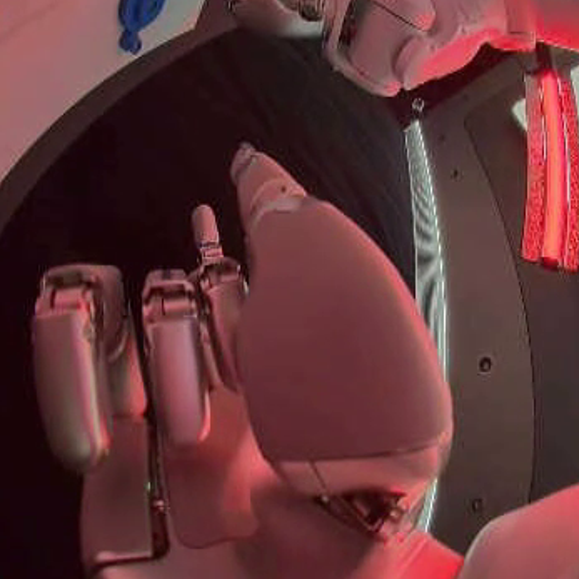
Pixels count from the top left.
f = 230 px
Tell me the distance from the camera to the spot at pixel (84,110).
about 6.2 inches
Give me the direct distance from the spot at pixel (125,79) to the spot at pixel (443,147).
about 106.4 inches
I'd like the distance from the camera to the spot at pixel (100,112).
about 7.6 inches
How far does the camera sit from the spot at pixel (443,147)?
about 74.4 inches
which of the spot at pixel (125,79) and the spot at pixel (466,146) does the camera see from farther away
the spot at pixel (466,146)
